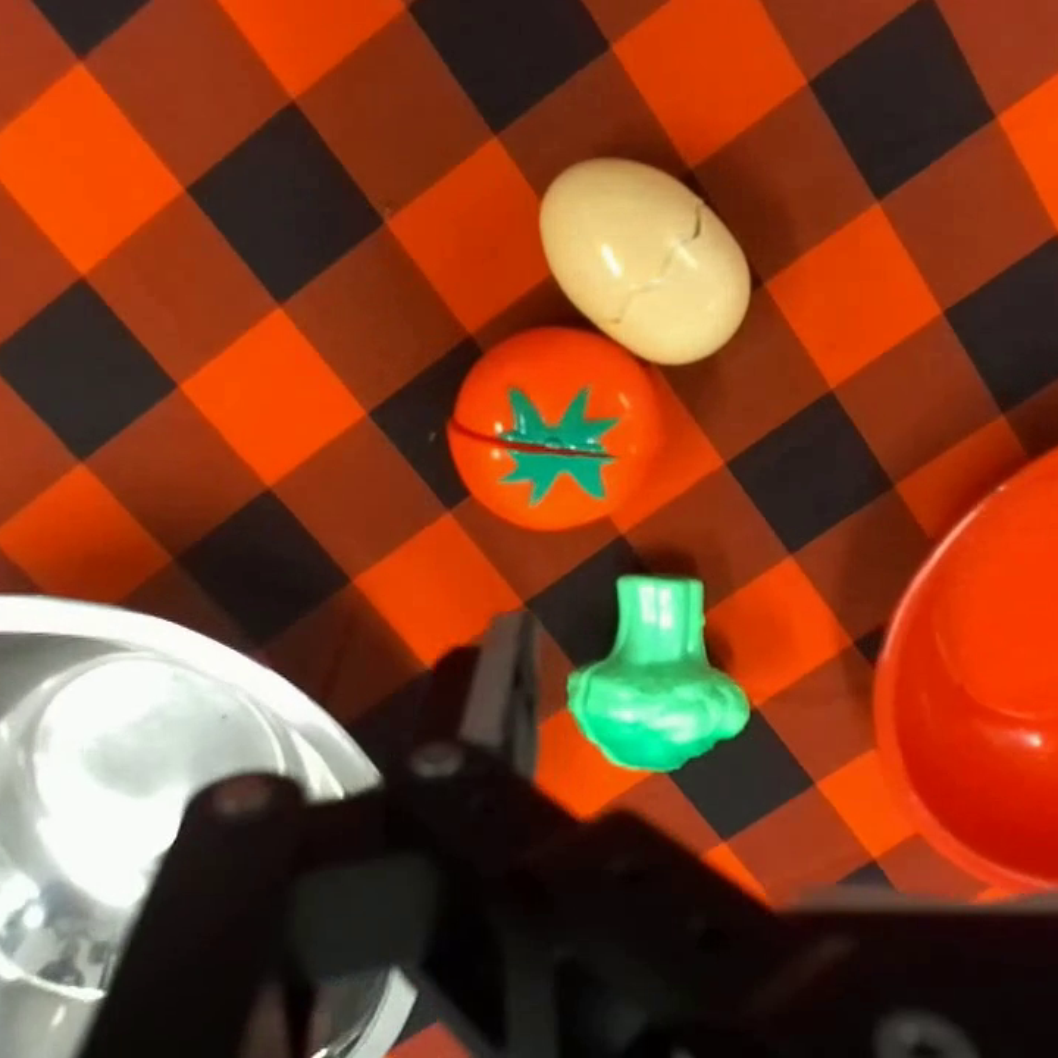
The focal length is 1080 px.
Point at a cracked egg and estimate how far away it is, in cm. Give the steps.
Position in the image: (647, 262)
Edges: (553, 179), (732, 336)
Size in the image = sqrt((732 - 553)**2 + (336 - 179)**2) = 238 px
Real size ~ 6.4 cm
Distance from the camera = focal length * real size / size in the image = 1080 * 6.4 / 238 = 29.0 cm
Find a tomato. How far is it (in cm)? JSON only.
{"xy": [560, 426], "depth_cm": 28.9}
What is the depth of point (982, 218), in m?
0.319
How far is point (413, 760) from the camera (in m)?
0.115
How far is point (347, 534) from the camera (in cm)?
34.2
